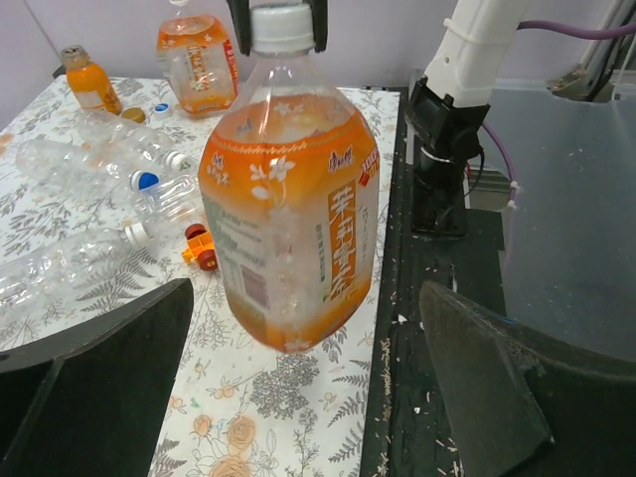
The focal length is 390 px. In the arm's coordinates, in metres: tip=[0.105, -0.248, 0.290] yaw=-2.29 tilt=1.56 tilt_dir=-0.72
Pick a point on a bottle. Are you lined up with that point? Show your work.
Bottle: at (290, 178)
Spot straight below the gripper: (323, 446)
Error right in the picture ≈ -0.008 m
Error up in the picture ≈ 0.054 m
Picture right, in the arm's axes = (cos(yaw), sin(yaw)) = (cos(-2.29), sin(-2.29)) = (-0.659, -0.752)
Picture up, in the arm's axes = (-sin(yaw), cos(yaw)) = (0.752, -0.659)
Move = error right × picture right + error up × picture up = -0.008 × (-0.659, -0.752) + 0.054 × (0.752, -0.659) = (0.046, -0.030) m
Goal = tip + move = (0.105, -0.248) + (0.046, -0.030) = (0.151, -0.278) m
Distance to move = √(0.046² + (-0.030)²) = 0.055 m
Lined up (within 0.02 m)? 0.055 ≥ 0.02, so no
